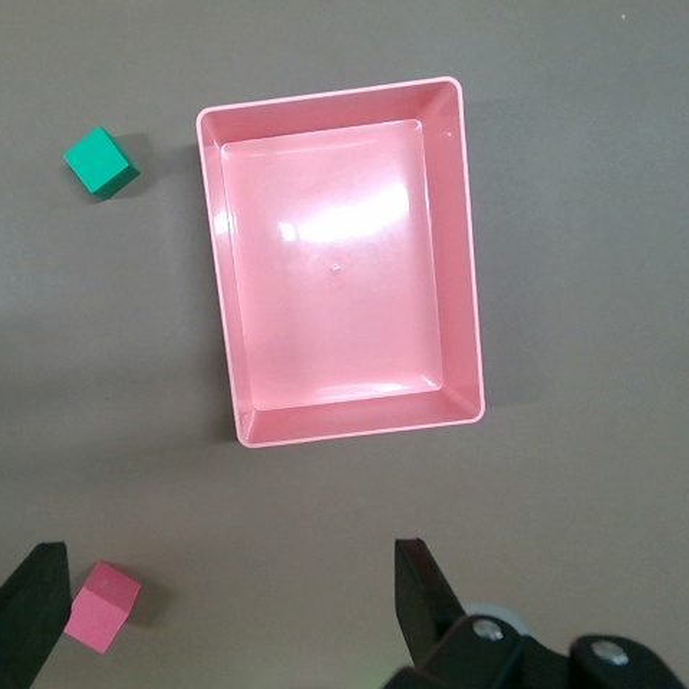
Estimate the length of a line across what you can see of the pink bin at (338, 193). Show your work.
True size: about 32.7 cm
Edges: (327, 94), (370, 432)
Apparent size = sqrt((370 - 327)^2 + (432 - 94)^2) = 341 px
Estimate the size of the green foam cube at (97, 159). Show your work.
True size: about 6.1 cm
Edges: (81, 139), (120, 188)
Apparent size = sqrt((120 - 81)^2 + (188 - 139)^2) = 63 px
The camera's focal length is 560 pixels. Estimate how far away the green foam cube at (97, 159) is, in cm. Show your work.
Distance = focal length * true size / apparent size = 560 * 6.1 / 63 = 54.2 cm
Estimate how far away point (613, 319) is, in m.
0.620
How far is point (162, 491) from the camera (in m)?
0.659
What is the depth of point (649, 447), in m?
0.640
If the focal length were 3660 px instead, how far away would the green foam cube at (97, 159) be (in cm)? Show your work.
Distance = focal length * true size / apparent size = 3660 * 6.1 / 63 = 354.4 cm
